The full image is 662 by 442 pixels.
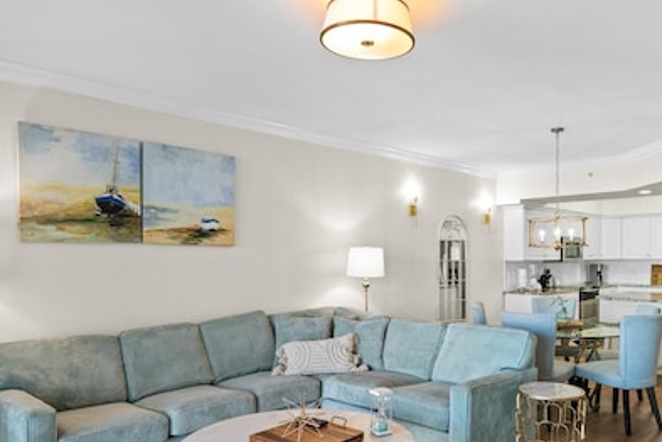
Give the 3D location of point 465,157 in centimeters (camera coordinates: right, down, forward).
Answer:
(167, -77, 652)

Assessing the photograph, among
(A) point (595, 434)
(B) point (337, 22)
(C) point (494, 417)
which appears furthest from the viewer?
(A) point (595, 434)

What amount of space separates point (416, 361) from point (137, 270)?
228 centimetres

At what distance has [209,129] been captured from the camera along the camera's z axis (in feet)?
15.7

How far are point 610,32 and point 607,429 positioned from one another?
3001 millimetres

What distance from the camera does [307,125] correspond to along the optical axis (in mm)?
5169

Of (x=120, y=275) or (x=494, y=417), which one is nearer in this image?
(x=494, y=417)

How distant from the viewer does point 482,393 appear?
10.4 feet

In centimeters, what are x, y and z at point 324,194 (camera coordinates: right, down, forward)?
(-5, -26, 553)

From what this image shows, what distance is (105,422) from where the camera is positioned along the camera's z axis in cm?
315

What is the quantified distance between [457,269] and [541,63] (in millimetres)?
3924

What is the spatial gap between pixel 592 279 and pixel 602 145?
15.1ft

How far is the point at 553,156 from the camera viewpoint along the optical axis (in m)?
6.26

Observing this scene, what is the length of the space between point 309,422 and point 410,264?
148 inches

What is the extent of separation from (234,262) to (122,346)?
1224mm

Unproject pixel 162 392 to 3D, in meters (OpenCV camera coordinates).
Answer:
(-1.17, 1.21, 3.86)

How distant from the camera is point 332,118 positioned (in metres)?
4.91

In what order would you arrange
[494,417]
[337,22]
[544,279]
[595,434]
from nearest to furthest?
[337,22], [494,417], [595,434], [544,279]

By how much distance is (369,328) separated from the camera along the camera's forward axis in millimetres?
4636

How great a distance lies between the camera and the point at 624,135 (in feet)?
17.0

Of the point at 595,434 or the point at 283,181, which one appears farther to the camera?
the point at 283,181

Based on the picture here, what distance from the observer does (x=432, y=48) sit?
10.7 feet

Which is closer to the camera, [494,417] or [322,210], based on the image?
[494,417]
